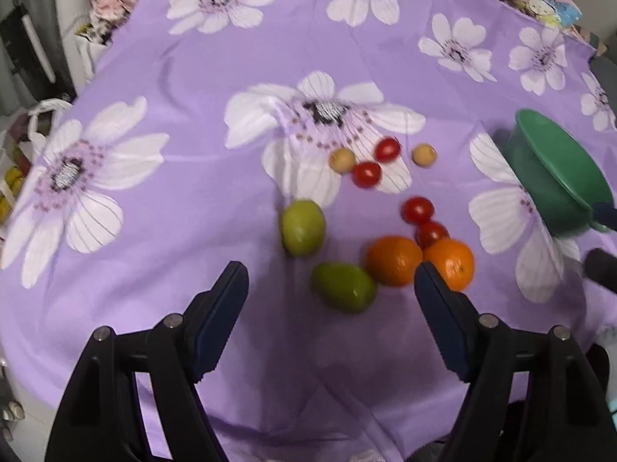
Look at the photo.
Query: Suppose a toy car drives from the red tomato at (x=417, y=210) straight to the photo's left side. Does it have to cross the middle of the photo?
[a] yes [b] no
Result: a
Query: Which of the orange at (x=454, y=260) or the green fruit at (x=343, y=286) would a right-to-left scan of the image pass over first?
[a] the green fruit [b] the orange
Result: b
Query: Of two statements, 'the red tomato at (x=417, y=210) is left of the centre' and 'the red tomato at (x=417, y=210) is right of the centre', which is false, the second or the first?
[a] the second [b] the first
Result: b
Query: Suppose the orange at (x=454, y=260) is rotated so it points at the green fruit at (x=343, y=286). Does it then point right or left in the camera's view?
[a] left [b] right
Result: a
